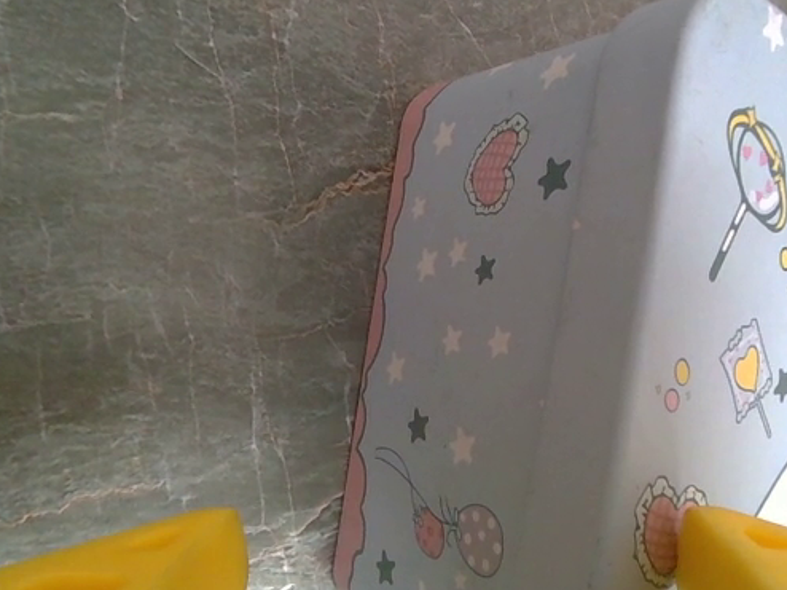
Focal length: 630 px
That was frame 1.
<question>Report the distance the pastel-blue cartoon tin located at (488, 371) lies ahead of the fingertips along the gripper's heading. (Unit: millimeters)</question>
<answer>22 millimetres</answer>
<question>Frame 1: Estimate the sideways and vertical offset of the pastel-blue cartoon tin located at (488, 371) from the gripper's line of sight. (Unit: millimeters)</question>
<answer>Right by 5 millimetres, up by 16 millimetres</answer>
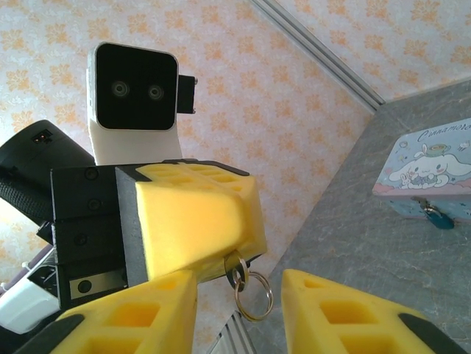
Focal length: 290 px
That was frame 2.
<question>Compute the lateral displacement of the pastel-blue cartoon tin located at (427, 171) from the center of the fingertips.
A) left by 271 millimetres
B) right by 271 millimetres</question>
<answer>B)</answer>
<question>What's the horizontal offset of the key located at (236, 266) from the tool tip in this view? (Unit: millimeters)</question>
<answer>Left by 1 millimetre</answer>
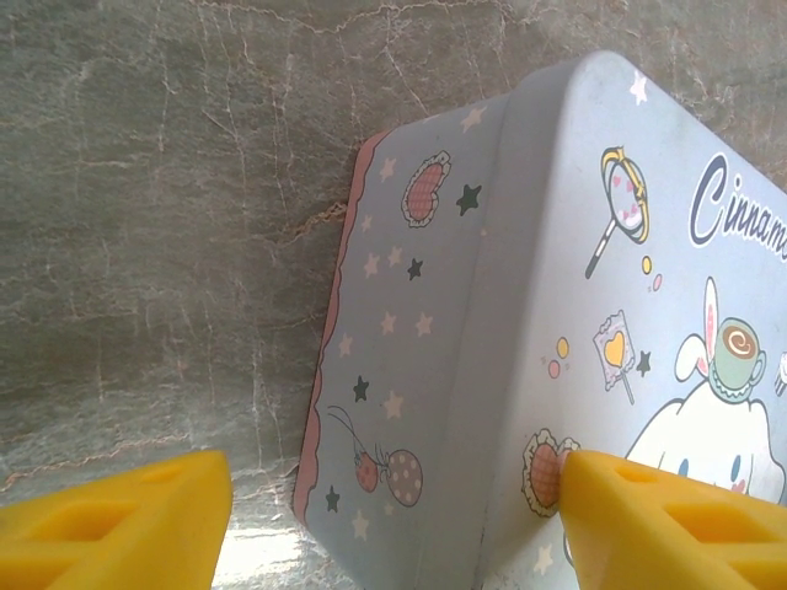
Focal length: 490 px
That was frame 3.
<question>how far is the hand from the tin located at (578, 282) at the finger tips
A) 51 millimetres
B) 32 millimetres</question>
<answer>A)</answer>
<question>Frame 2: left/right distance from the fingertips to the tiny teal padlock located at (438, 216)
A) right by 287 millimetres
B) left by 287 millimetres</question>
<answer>A)</answer>
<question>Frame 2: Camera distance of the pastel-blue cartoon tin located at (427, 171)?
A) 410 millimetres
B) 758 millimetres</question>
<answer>A)</answer>
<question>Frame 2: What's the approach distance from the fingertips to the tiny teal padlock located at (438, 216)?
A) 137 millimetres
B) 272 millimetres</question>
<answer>B)</answer>
